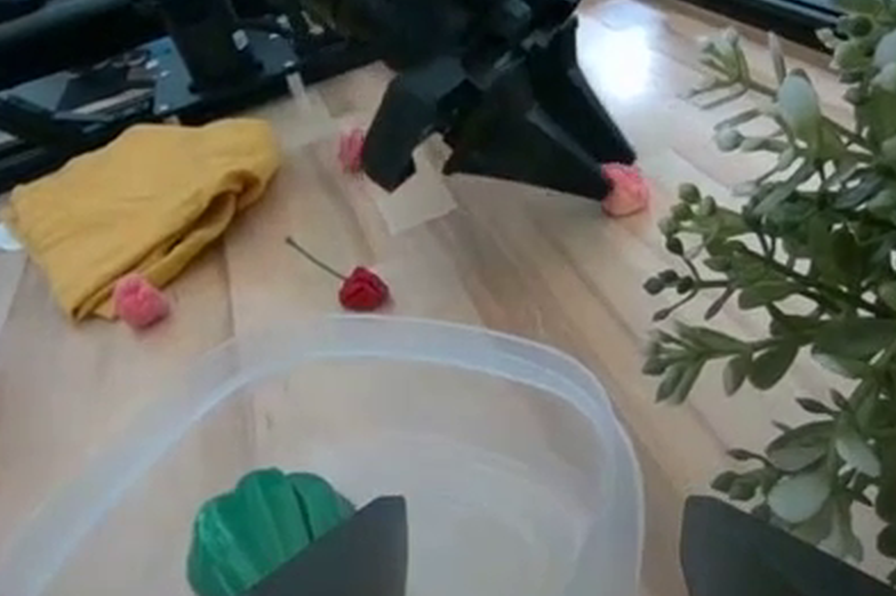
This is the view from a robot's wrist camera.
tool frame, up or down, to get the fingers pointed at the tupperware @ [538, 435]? down
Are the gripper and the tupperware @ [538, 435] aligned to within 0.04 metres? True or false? false
